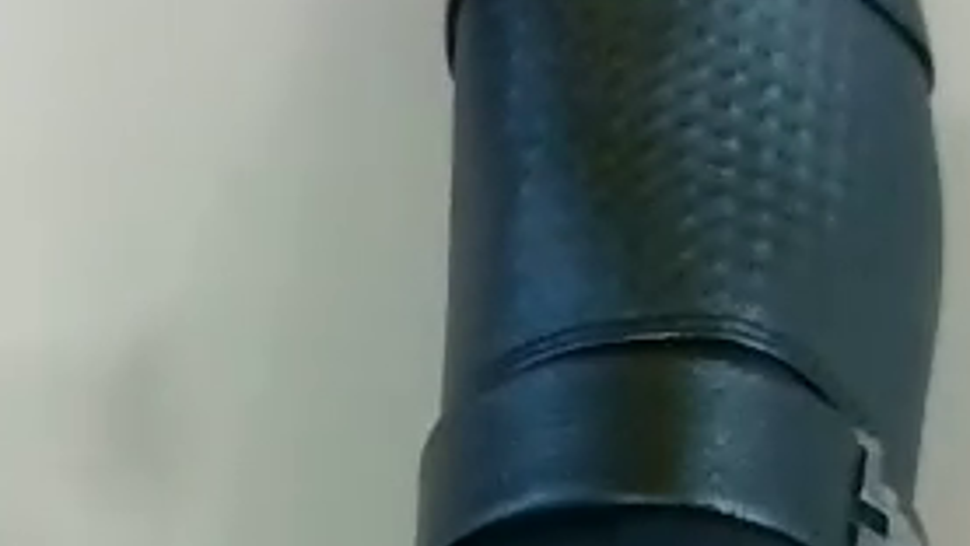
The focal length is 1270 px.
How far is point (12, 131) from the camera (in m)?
0.269
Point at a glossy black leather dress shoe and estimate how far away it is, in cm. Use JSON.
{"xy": [691, 257], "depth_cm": 17.3}
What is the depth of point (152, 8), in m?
0.257
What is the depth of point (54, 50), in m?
0.264
